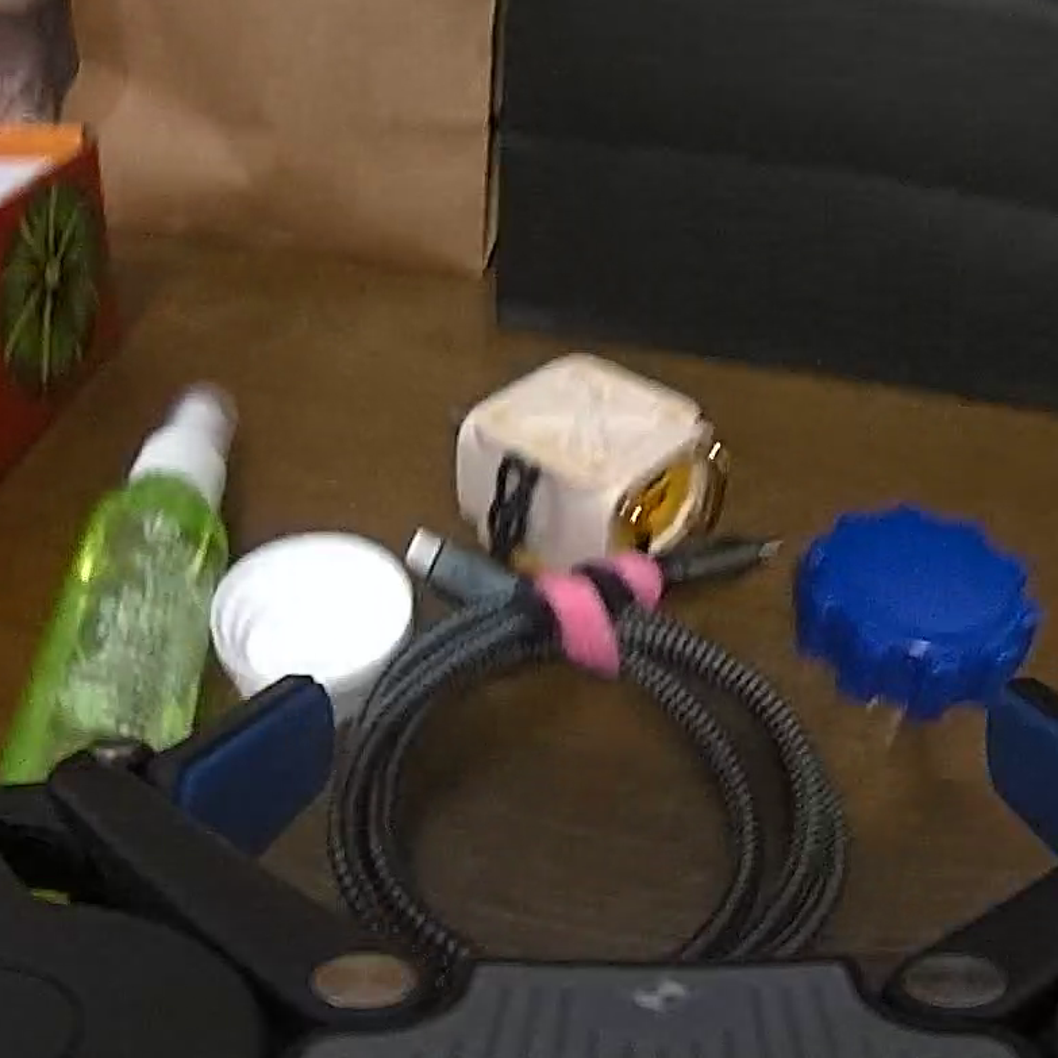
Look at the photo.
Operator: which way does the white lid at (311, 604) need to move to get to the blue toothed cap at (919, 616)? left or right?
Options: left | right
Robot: right
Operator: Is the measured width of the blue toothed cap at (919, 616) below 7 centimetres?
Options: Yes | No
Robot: Yes
